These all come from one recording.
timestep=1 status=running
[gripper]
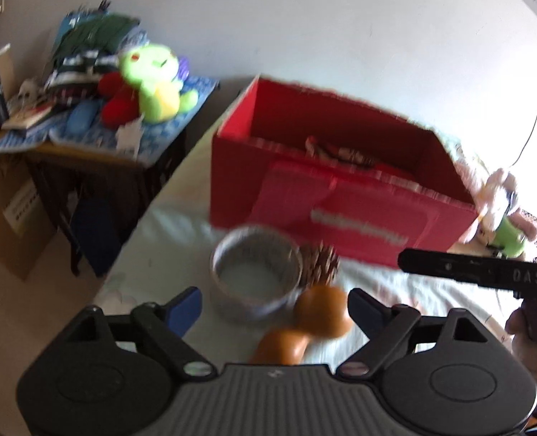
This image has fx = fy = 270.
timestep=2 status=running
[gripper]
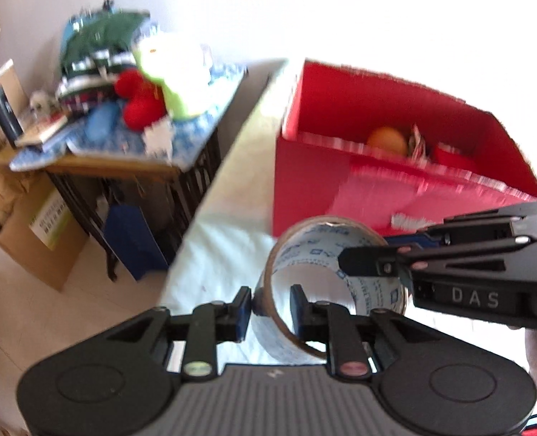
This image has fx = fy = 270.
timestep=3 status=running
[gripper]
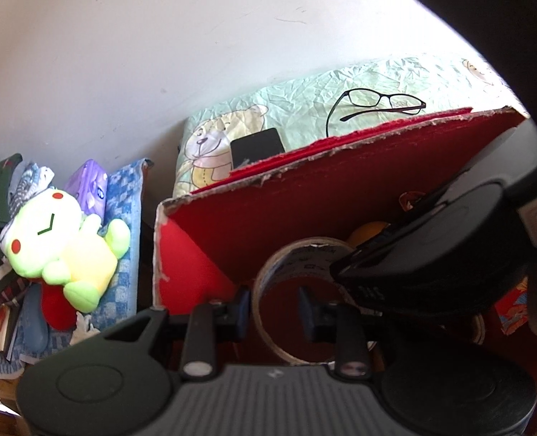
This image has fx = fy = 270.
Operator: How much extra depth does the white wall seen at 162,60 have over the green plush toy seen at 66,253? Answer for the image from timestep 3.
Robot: 18.1 centimetres.
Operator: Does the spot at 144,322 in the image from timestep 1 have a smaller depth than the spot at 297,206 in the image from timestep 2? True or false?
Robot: True.
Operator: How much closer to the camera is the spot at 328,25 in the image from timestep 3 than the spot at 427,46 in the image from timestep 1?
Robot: 10.5 centimetres.
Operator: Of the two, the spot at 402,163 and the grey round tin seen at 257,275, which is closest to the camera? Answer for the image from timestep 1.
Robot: The grey round tin seen at 257,275.
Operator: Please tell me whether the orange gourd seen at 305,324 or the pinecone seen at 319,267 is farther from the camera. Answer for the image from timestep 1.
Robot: The pinecone.
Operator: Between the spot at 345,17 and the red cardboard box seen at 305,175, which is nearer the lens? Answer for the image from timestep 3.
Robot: The red cardboard box seen at 305,175.
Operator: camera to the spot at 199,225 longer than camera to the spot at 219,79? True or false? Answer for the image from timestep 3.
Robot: False.
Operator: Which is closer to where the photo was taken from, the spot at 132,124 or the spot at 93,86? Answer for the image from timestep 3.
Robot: The spot at 93,86.
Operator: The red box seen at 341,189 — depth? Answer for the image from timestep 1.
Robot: 24.6 centimetres.
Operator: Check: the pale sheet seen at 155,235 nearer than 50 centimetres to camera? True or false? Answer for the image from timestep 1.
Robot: True.
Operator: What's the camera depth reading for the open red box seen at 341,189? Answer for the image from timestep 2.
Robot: 20.5 centimetres.
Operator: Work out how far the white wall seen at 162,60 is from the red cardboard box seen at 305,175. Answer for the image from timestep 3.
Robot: 48.3 centimetres.
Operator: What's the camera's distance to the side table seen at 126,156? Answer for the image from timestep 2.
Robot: 45.3 centimetres.
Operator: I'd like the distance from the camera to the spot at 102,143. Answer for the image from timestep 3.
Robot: 57.4 centimetres.
